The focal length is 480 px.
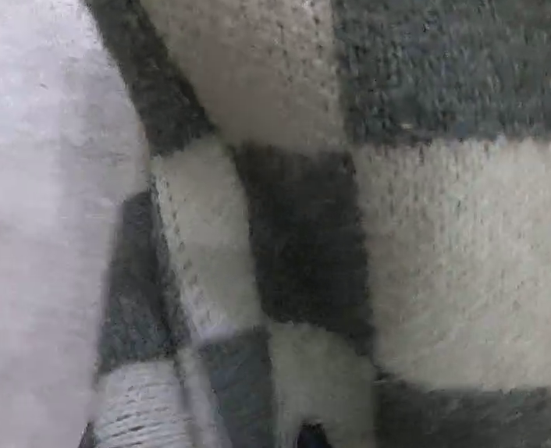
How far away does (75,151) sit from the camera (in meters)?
0.19

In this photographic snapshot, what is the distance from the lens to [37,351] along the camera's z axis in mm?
202

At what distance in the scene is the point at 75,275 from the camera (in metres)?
0.19

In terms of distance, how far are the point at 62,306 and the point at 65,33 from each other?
0.13 m

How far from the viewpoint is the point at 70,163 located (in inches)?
7.59

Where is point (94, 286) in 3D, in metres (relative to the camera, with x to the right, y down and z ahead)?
(-0.075, 0.025, 0.189)

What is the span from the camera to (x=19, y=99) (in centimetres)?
20.4

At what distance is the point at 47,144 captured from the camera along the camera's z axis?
19.7 cm

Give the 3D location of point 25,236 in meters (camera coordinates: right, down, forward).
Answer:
(-0.115, 0.003, 0.203)

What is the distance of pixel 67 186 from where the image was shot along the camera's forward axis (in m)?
0.19

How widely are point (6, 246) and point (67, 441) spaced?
100 millimetres

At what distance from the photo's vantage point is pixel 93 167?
188mm
